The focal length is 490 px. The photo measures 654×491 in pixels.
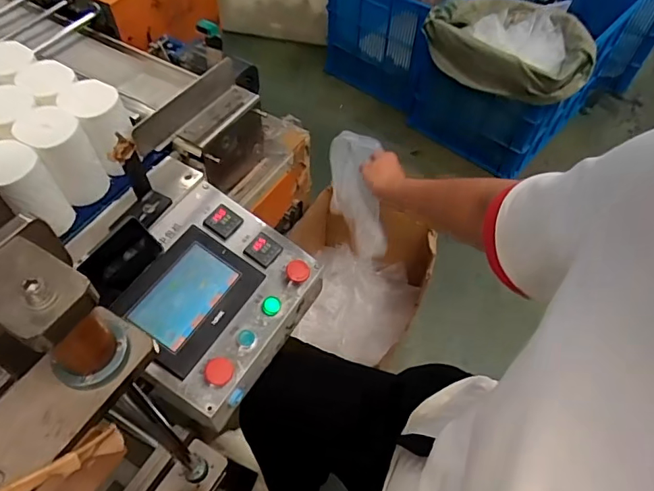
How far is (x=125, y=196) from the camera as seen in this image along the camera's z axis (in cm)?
81.3

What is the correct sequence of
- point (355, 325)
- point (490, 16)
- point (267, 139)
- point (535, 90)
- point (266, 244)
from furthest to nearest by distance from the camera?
1. point (490, 16)
2. point (535, 90)
3. point (355, 325)
4. point (267, 139)
5. point (266, 244)

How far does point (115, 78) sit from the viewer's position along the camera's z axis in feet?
3.344

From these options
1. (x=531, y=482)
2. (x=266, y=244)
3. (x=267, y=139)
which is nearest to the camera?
(x=531, y=482)

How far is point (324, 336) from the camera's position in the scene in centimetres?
147.8

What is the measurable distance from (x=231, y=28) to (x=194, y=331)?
2218 mm

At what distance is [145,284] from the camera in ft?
2.418

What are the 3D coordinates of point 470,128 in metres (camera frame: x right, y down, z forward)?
(0.569, -0.463, 1.945)

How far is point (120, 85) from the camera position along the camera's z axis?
101.2cm

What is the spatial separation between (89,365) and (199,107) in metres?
0.674

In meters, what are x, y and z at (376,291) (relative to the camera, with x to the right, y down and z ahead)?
(0.150, 0.141, 1.477)

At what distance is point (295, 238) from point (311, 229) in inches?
2.70

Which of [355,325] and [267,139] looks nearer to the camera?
[267,139]

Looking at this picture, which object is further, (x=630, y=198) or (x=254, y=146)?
(x=254, y=146)

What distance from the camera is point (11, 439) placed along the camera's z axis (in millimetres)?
331

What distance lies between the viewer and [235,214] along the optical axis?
832mm

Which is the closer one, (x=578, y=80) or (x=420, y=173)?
(x=578, y=80)

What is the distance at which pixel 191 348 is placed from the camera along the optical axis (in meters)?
0.715

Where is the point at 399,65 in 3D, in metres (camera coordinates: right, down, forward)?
(0.334, -0.822, 2.256)

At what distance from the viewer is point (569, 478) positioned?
0.743 feet

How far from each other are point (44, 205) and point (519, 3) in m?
2.223

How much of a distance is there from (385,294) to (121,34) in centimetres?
95.4

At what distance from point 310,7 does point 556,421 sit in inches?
97.19
